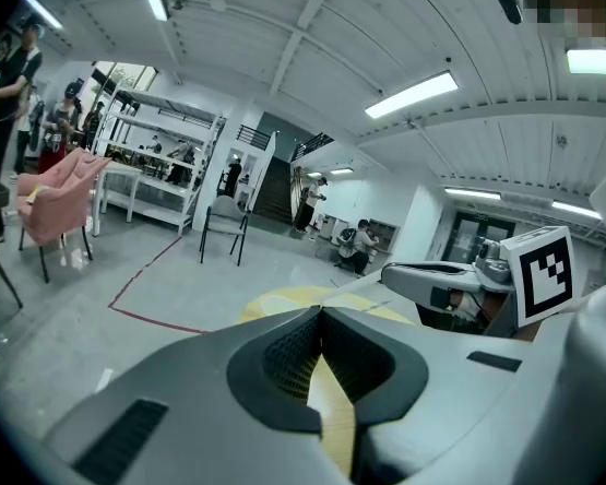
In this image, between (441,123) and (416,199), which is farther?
(416,199)

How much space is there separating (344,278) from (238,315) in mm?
2244

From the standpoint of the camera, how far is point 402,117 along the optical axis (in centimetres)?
198.2

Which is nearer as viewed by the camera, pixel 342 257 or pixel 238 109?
pixel 238 109

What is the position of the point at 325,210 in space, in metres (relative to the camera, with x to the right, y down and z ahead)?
(0.821, -1.165, 5.838)

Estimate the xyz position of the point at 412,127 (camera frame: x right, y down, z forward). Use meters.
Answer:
(1.476, -1.580, 1.672)

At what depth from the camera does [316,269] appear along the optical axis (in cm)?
313.1

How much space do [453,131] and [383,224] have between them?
95.10 inches

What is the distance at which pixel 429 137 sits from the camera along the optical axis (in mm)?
2067

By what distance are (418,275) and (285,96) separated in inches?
147.37

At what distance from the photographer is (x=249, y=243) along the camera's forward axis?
10.365ft

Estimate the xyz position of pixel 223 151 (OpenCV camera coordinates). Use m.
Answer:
(-1.445, -1.584, 2.570)

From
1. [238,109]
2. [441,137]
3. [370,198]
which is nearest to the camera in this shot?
[441,137]

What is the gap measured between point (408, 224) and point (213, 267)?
379.6cm

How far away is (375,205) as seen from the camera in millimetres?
4045

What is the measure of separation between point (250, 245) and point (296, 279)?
119.1cm

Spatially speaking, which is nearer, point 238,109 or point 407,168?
point 238,109

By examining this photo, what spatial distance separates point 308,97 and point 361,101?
1048mm

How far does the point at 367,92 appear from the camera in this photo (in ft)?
5.866

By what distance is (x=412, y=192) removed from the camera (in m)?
3.163

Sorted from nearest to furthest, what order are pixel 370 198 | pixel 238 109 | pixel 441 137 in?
1. pixel 441 137
2. pixel 238 109
3. pixel 370 198

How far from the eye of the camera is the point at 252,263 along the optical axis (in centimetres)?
240.8

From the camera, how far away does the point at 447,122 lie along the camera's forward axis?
139.9 cm
